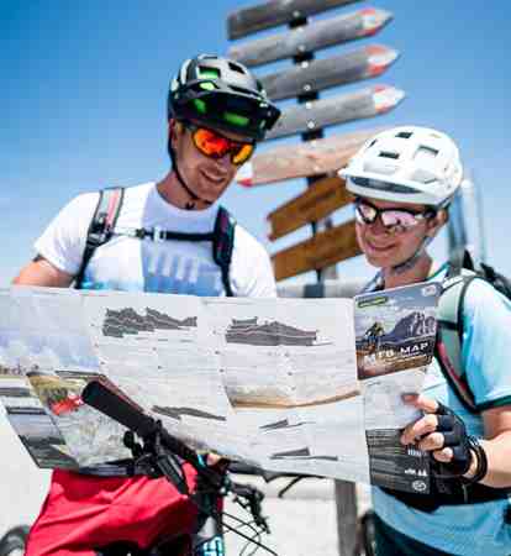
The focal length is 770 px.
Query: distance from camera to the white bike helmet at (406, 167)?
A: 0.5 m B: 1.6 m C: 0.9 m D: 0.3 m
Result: B
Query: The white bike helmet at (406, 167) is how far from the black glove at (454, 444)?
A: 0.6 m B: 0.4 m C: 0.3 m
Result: A
